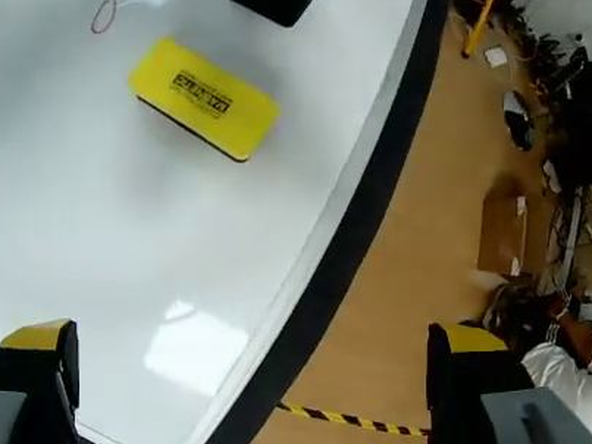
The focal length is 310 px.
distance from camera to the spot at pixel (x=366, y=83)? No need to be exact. 26 cm
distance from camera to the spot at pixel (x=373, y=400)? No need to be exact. 118 cm
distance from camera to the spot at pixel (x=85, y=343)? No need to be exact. 20 cm
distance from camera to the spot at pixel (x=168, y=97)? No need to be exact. 19 cm
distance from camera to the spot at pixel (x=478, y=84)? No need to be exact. 136 cm
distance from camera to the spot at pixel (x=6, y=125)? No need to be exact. 17 cm
